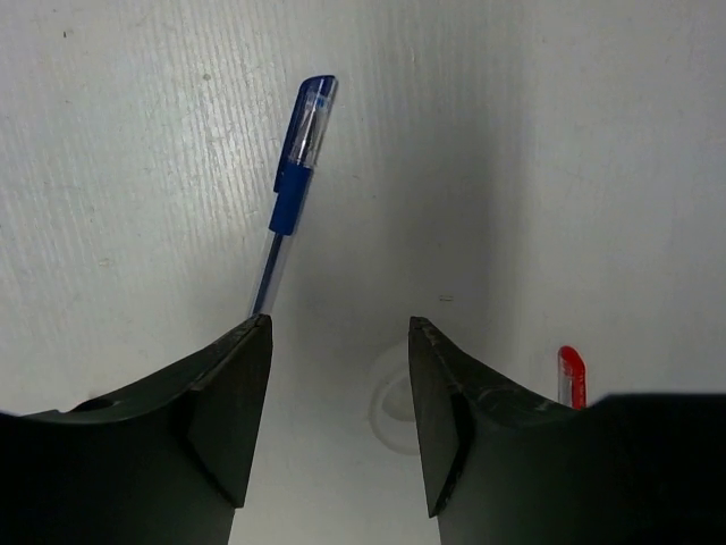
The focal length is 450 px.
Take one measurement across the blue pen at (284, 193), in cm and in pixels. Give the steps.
True size: about 1.4 cm
Opposite edges: (273, 190), (303, 199)
Size in the image = sqrt((303 - 273)^2 + (199 - 190)^2) = 31 px
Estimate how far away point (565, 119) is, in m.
0.188
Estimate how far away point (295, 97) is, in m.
0.179
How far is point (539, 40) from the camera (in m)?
0.179
